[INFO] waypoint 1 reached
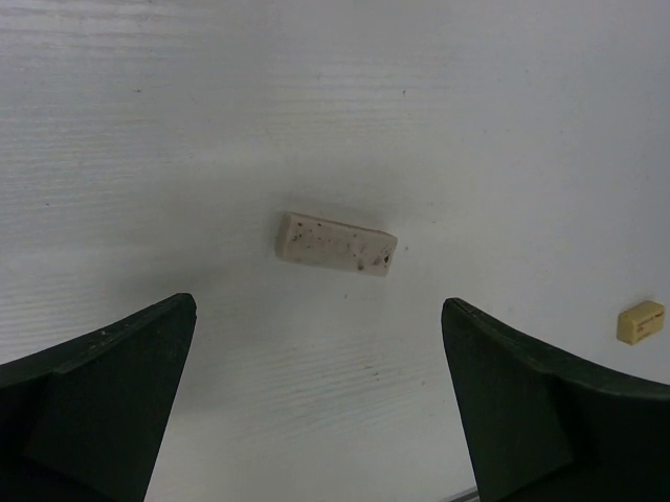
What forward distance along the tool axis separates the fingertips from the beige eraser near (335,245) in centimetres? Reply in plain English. The axial distance from the jaws to the beige eraser near (335,245) is 3.6 centimetres.
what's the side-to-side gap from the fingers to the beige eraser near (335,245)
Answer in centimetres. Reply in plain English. The lateral offset of the beige eraser near (335,245) from the gripper fingertips is 0.7 centimetres to the right.
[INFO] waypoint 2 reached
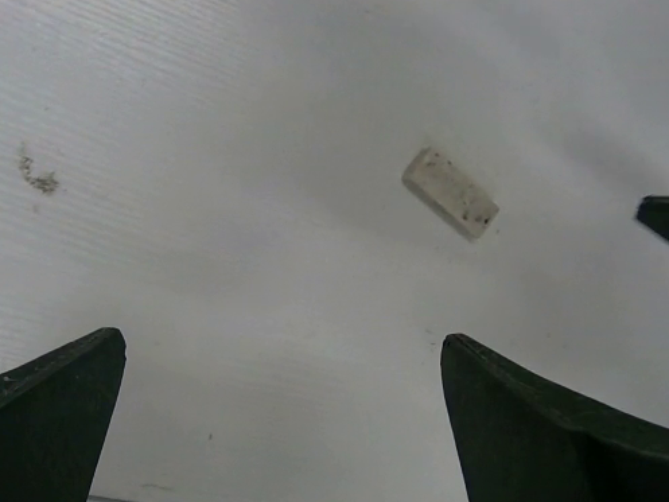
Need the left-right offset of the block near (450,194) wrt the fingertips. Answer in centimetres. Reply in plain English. The horizontal offset in the image from the tool tip to the block near (450,194) is 8.3 centimetres to the right.
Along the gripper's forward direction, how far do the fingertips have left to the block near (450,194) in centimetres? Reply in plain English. Projected onto the approach axis, the distance from the fingertips to the block near (450,194) comes to 12.5 centimetres.
